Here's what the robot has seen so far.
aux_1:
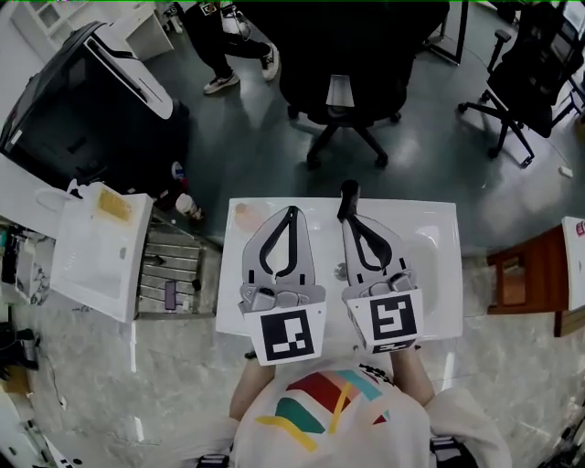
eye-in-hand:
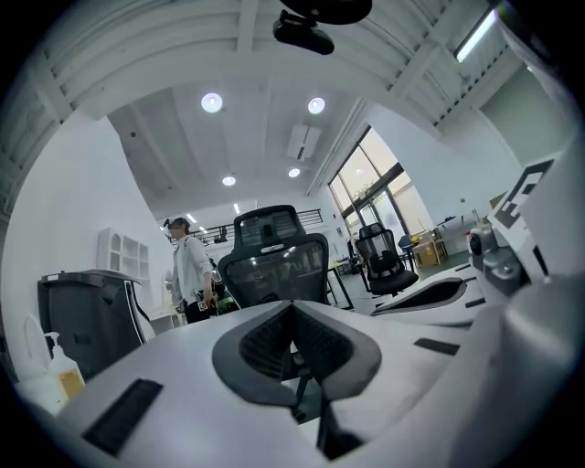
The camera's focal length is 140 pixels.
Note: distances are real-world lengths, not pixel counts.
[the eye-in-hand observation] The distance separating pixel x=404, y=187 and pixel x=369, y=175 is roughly 1.28m.
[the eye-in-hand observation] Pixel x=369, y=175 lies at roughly 4.15m from the camera.
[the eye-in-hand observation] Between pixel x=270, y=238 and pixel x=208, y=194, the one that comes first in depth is pixel x=270, y=238.
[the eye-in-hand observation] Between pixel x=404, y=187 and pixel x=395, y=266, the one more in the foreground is pixel x=395, y=266.
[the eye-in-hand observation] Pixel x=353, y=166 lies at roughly 4.69m from the camera.
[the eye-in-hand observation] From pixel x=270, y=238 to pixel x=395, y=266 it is 1.69m.
